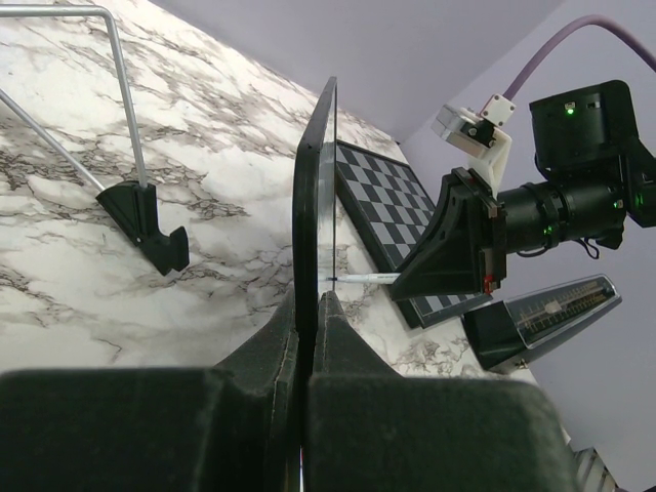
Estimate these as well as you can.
distance from camera to the spot at pixel column 387, row 81: 801 mm
3D dist the spot at pixel column 208, row 89 to the spot at pixel column 628, row 462: 877 mm
camera range to the spot at pixel column 165, row 466: 30 mm
the spot at pixel column 549, row 346 camera distance: 589 mm
which farther the spot at pixel column 628, row 462 vs the spot at pixel column 208, row 89: the spot at pixel column 628, row 462
nearer item, the spot at pixel column 358, row 253 vs the spot at pixel column 329, row 326: the spot at pixel column 329, row 326
